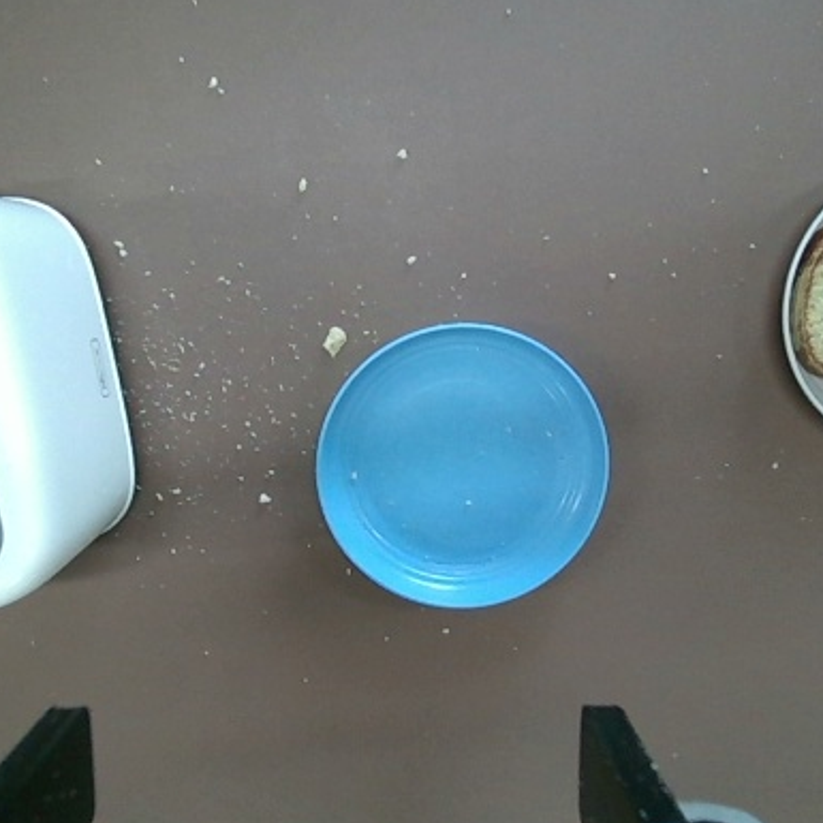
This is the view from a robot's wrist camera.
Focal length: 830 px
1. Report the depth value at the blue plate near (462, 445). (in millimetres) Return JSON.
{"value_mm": 575}
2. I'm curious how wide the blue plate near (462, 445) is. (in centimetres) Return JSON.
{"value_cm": 19.7}
